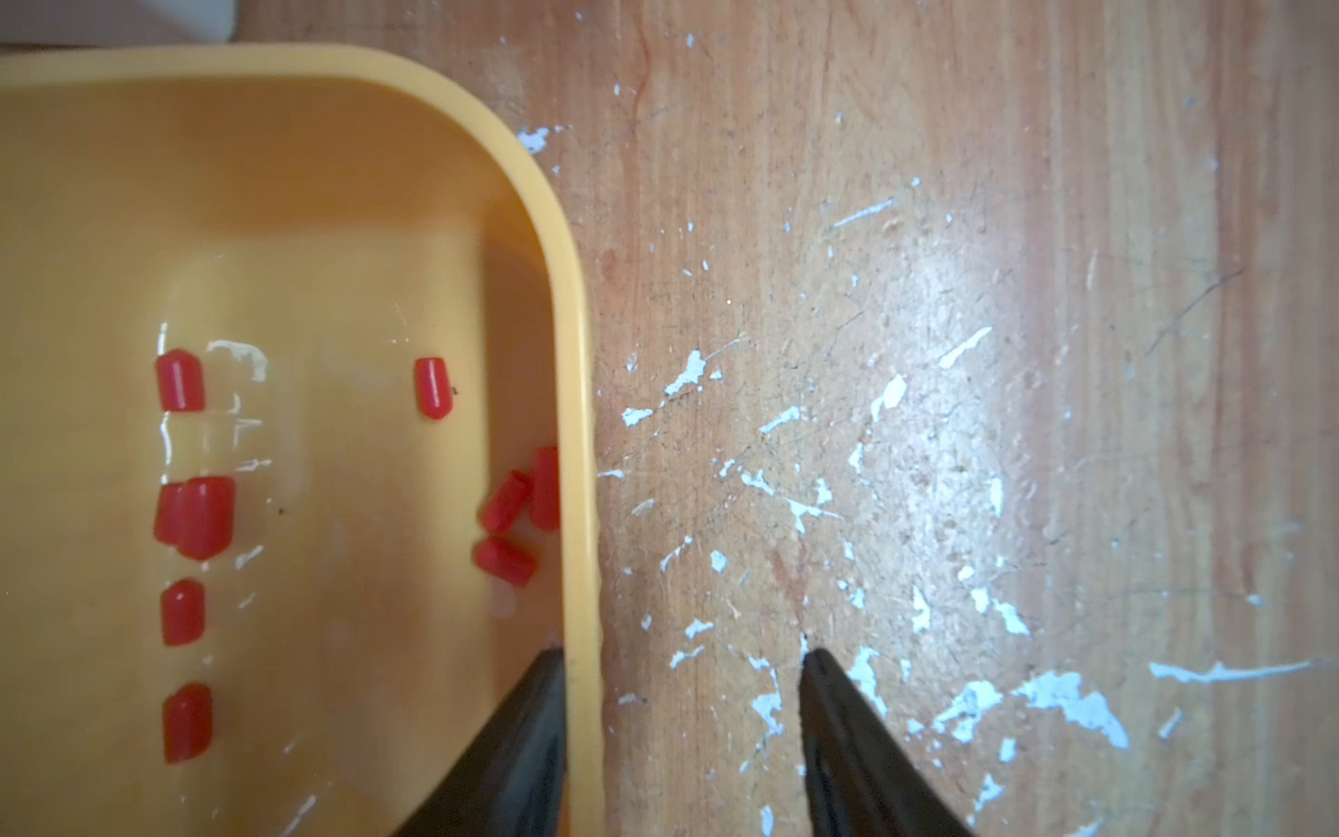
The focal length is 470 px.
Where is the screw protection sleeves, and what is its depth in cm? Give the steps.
Position in the image: (433, 387)
Opposite edges: (429, 358), (438, 419)
Span in pixels = sqrt((438 - 429)^2 + (419 - 358)^2) = 62 px
True span ≈ 1.8 cm
Distance = focal length * true span / span in pixels = 470 * 1.8 / 62 = 13.6 cm
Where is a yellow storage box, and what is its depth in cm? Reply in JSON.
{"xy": [573, 327], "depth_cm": 8.3}
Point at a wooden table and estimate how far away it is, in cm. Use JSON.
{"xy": [941, 290], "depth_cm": 14.8}
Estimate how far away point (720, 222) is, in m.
0.149
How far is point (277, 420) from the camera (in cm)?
14.6
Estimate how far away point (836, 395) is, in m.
0.149
